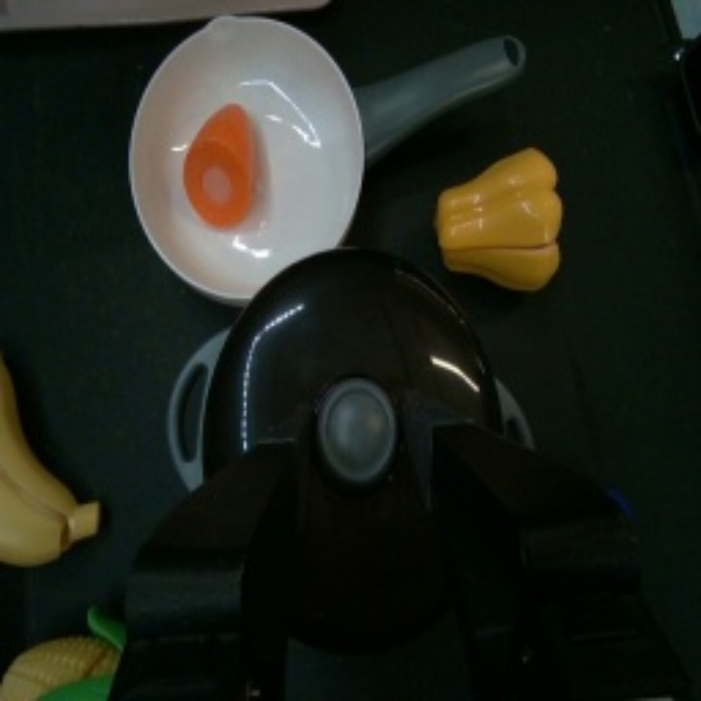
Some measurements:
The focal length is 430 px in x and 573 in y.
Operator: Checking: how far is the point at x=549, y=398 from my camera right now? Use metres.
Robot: About 0.234 m.
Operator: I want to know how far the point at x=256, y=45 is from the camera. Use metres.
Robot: About 0.225 m from the camera.
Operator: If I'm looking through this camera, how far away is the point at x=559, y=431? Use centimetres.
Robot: Somewhere near 23.1 cm.
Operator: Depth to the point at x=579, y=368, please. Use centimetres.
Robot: Its depth is about 23.7 cm.
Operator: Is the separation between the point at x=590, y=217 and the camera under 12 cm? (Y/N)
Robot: N
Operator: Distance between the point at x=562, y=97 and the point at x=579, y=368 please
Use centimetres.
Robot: I'd say 12.5 cm.
